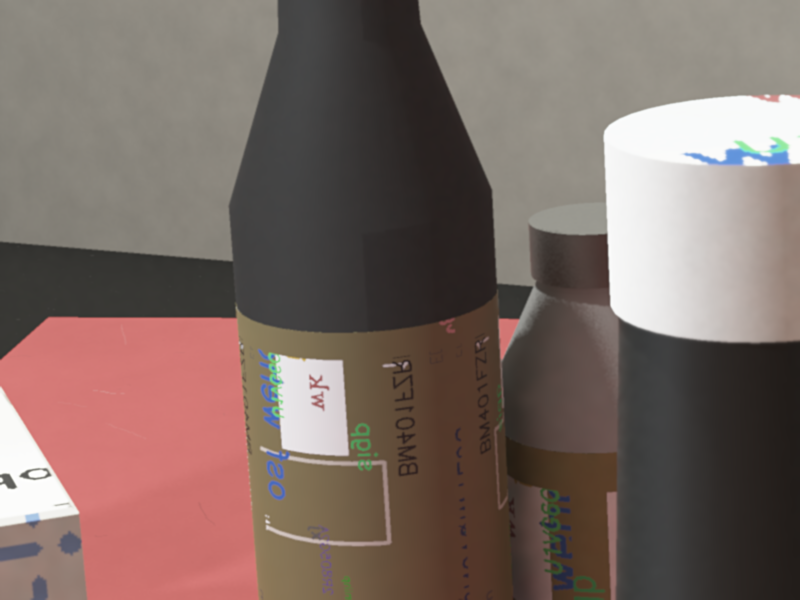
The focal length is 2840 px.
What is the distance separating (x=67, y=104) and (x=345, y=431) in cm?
392.9

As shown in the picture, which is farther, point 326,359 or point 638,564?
point 326,359

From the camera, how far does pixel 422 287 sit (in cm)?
62.4

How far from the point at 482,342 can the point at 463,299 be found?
1.3cm

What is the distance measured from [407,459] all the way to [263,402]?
1.40 inches

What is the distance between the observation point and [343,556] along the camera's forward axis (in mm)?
639

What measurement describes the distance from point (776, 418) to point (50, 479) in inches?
5.41

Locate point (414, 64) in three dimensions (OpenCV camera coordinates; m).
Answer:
(0.003, -0.052, 0.625)

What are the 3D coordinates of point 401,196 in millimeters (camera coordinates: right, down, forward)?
(0, -23, 619)

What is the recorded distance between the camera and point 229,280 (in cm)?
433.5

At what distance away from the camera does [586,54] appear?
4061mm

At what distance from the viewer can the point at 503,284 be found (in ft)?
13.858

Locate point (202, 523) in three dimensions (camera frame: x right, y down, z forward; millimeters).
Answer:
(-59, 66, 845)

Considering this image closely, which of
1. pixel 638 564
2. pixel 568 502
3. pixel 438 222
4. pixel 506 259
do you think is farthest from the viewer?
pixel 506 259

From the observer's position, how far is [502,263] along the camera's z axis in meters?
4.219

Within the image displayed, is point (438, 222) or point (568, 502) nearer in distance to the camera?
point (438, 222)

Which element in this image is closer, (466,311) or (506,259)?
(466,311)

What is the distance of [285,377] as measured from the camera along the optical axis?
633 millimetres

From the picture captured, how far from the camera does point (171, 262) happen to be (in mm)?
4457

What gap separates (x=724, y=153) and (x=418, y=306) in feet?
1.181

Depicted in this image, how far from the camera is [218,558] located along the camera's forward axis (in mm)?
817

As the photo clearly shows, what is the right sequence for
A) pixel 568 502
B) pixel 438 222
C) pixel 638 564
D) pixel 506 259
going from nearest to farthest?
pixel 638 564 < pixel 438 222 < pixel 568 502 < pixel 506 259

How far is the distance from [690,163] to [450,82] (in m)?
3.926
